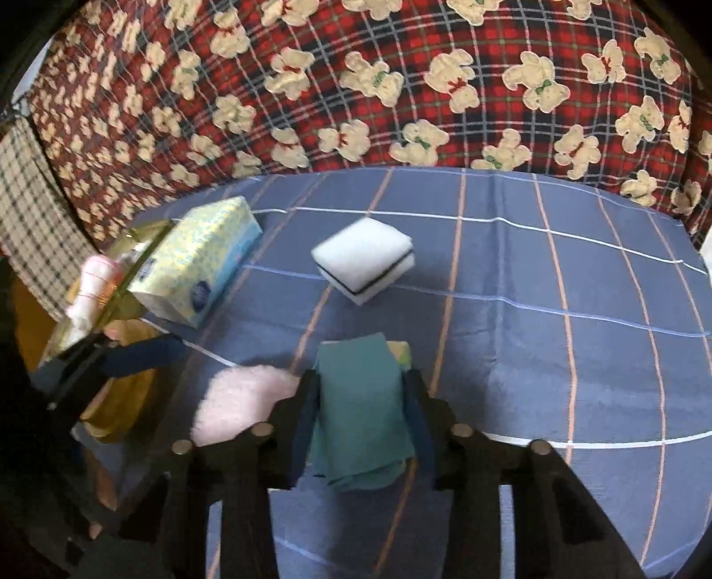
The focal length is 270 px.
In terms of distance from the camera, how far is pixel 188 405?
0.550ft

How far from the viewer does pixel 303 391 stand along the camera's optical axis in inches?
3.90

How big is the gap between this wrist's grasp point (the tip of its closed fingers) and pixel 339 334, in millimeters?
57

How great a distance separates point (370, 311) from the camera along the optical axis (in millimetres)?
187

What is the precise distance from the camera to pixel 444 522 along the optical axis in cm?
10.0

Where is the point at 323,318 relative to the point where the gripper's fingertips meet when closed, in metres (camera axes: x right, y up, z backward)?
(-0.026, 0.028, -0.063)

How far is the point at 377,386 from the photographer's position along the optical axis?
0.111 metres

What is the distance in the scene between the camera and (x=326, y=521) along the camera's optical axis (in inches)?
4.37

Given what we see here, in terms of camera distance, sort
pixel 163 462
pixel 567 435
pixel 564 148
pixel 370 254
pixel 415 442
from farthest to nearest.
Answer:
pixel 564 148 → pixel 370 254 → pixel 567 435 → pixel 415 442 → pixel 163 462

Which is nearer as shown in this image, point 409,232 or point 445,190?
point 409,232

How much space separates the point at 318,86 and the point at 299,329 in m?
0.283

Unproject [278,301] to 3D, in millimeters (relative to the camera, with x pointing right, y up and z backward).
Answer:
(-64, 4, -211)

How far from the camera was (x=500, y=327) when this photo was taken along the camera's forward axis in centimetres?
15.9

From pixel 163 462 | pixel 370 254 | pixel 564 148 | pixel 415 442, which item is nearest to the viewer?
pixel 163 462

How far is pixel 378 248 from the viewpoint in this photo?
186mm

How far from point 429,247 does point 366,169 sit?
17.5 centimetres

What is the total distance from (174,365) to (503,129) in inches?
16.14

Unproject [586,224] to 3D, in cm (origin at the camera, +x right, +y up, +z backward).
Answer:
(22.8, 8.3, -19.5)

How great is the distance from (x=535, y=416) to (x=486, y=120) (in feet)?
0.968

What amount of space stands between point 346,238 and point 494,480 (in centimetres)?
18.1

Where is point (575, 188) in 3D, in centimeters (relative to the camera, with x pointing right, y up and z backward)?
(25.6, 14.0, -22.5)

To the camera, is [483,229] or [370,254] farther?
[483,229]

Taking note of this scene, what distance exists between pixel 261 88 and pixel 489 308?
1.179ft

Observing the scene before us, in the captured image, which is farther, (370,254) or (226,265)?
(226,265)

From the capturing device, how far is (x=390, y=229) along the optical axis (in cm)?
19.6

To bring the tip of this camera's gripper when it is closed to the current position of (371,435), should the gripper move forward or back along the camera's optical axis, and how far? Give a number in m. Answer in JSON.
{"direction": "back", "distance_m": 0.031}

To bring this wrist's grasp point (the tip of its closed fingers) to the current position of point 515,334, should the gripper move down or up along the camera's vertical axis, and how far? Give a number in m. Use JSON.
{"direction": "up", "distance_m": 0.019}
